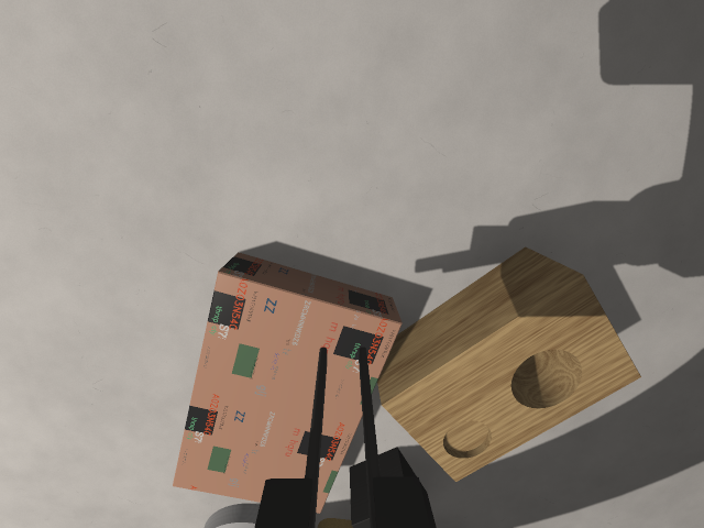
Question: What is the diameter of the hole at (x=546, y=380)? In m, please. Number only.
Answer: 0.046

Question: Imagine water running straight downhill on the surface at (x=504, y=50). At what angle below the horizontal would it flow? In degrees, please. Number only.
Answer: 0

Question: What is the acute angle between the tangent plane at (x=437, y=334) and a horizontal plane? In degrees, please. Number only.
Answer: 90

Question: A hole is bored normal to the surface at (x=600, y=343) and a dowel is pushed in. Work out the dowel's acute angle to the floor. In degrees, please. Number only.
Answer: 90

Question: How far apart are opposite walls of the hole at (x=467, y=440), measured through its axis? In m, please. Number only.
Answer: 0.034

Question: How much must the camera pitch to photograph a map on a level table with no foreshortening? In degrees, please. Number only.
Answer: 19

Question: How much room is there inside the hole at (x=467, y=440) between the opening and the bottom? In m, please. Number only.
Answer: 0.005

